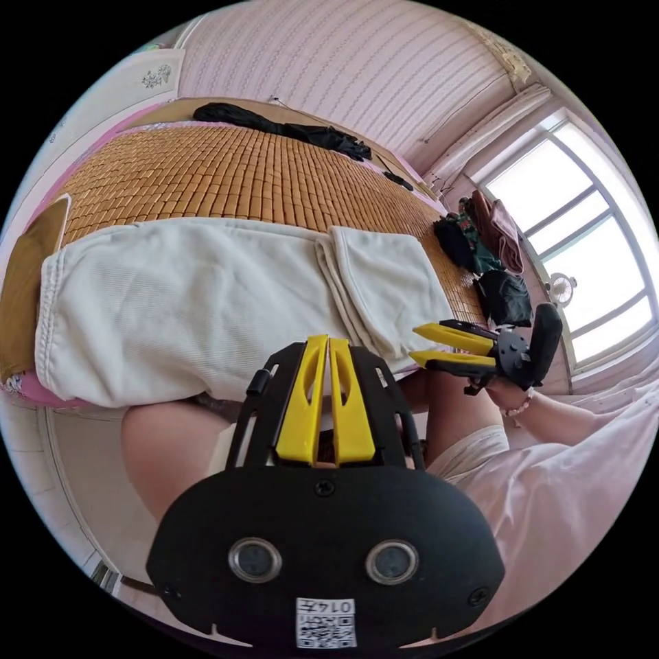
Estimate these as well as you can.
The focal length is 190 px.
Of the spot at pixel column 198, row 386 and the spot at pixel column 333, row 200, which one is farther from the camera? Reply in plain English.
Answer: Of the spot at pixel column 333, row 200 and the spot at pixel column 198, row 386, the one sitting further away is the spot at pixel column 333, row 200.
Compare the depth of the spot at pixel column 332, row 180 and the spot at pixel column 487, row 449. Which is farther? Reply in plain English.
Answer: Of the spot at pixel column 332, row 180 and the spot at pixel column 487, row 449, the more remote from the camera is the spot at pixel column 332, row 180.
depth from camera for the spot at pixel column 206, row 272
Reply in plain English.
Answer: In this image, the depth of the spot at pixel column 206, row 272 is roughly 22.2cm.
